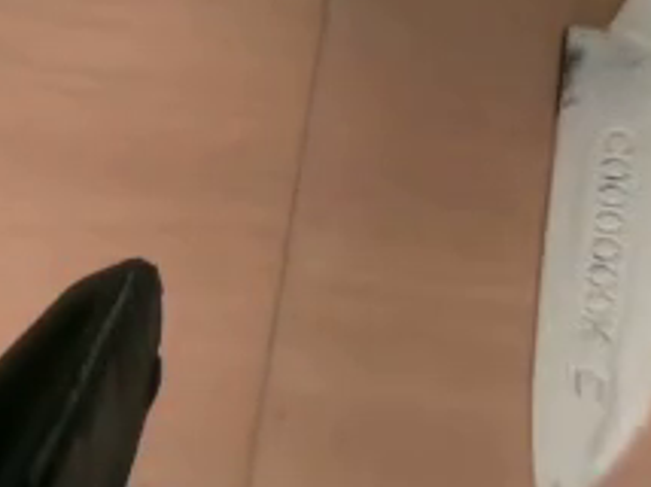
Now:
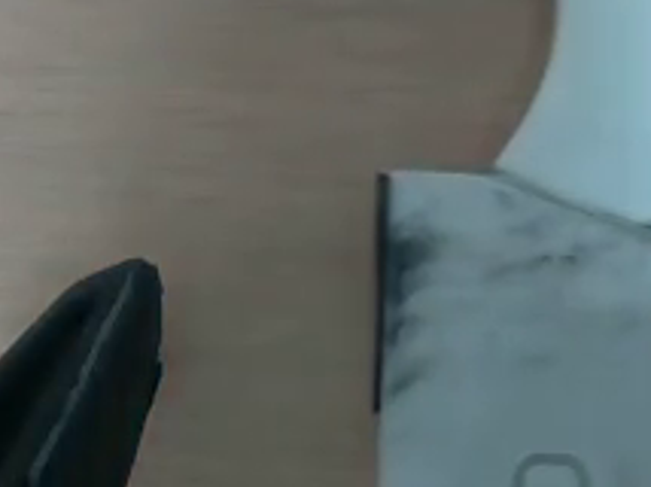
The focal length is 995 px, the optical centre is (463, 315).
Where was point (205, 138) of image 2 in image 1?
[487, 8]
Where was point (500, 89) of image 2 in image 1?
out of view
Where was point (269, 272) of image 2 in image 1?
[513, 67]
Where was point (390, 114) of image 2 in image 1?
[569, 3]
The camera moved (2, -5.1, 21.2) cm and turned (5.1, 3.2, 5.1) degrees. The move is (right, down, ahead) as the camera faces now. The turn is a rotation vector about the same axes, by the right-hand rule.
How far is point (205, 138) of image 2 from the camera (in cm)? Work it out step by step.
Match in image 1: (487, 8)
Lens distortion: small
With the camera's turn undone = (487, 8) rotated by (-5.1, -3.2, -5.1) degrees = (409, 104)
Shift in x = 409 - 205 = 204 px
Pixels from centre = 409 - 463 = -54 px
Depth = (focal length × move right - pixels from centre × move ahead) / shift = (995 × 2 - (-54) × 21.2) / 204 = (1990 - (-1144.8)) / 204 = 3134.8 / 204 = 15.4 cm
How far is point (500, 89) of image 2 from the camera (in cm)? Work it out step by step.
Match in image 1: out of view, so can't triangulate
Estimated depth ≈ 15.8 cm
